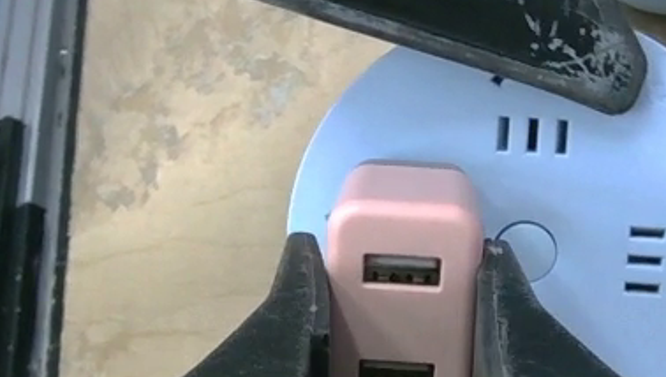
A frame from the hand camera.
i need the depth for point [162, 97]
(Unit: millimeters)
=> 433 millimeters
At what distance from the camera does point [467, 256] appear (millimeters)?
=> 116 millimeters
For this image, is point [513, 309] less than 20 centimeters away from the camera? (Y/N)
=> Y
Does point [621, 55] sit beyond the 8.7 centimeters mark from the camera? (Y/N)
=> Y
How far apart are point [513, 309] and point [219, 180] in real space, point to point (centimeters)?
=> 28.8 centimeters
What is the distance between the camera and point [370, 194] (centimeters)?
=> 12.3 centimeters
